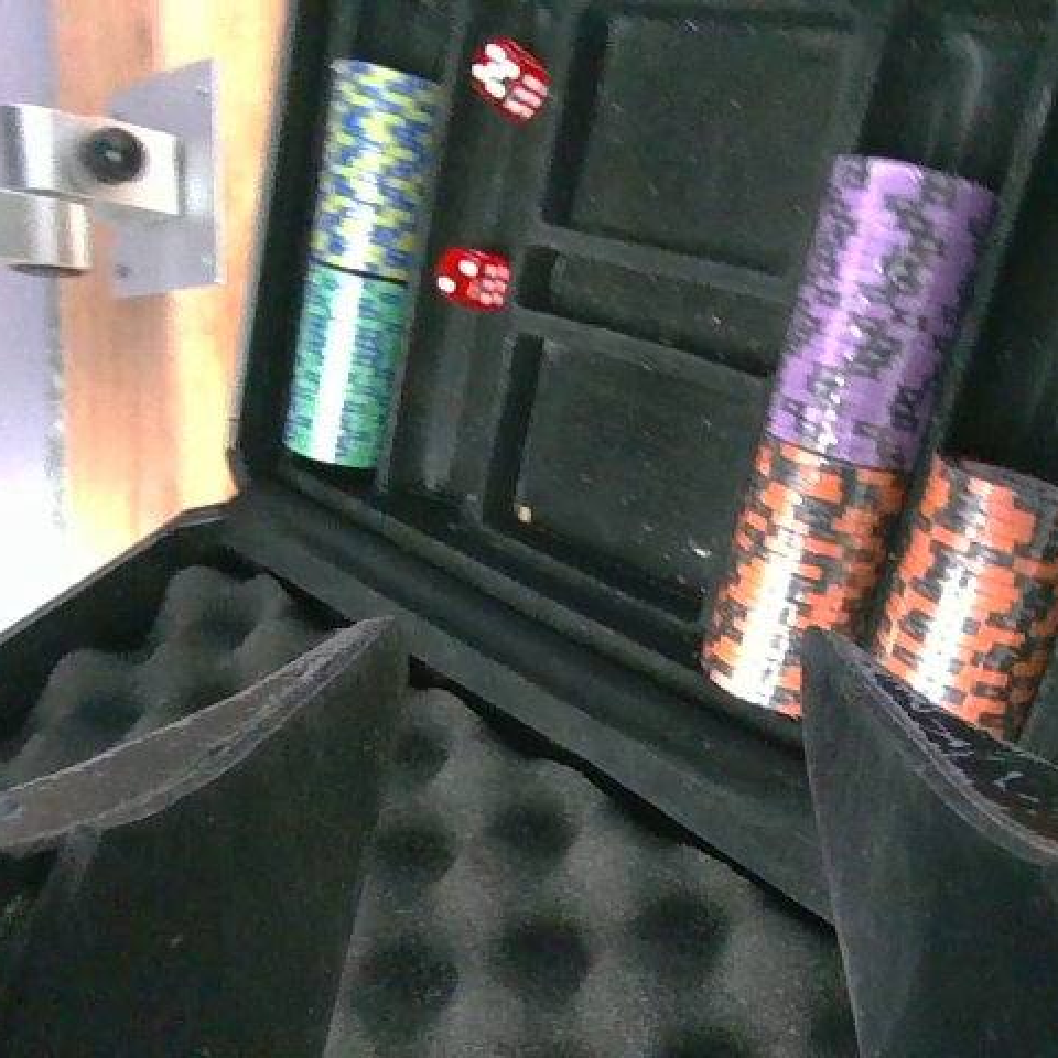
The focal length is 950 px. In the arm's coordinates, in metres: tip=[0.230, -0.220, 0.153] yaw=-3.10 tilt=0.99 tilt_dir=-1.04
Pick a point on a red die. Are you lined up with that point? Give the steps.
Red die: pixel (474, 274)
Where the gripper would land if lowered straight down: (864, 587)
Error right in the image ≈ -0.145 m
Error up in the image ≈ 0.095 m
Image right, in the arm's axes = (cos(yaw), sin(yaw)) = (cos(-3.10), sin(-3.10)) = (-0.999, -0.042)
Image up, in the arm's axes = (-sin(yaw), cos(yaw)) = (0.042, -0.999)
Move = error right · image right + error up · image up = -0.145 · (-0.999, -0.042) + 0.095 · (0.042, -0.999) = (0.149, -0.089) m
New position = tip + move = (0.230, -0.220) + (0.149, -0.089) = (0.379, -0.309) m
Length of the move = √(0.149² + (-0.089)²) = 0.174 m
Lined up (within 0.02 m)? 0.174 ≥ 0.02, so no
